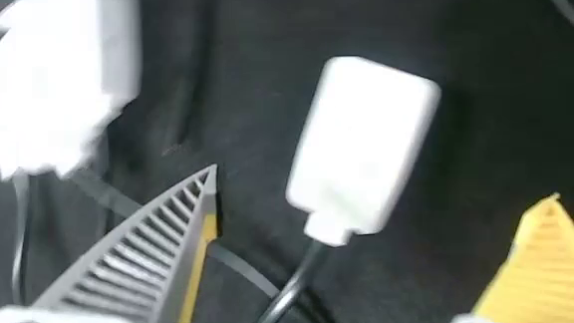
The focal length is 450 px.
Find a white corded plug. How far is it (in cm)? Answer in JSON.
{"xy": [371, 114], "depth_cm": 14.5}
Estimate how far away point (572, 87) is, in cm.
13.8
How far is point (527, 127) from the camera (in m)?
0.141
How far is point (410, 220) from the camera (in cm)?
15.2
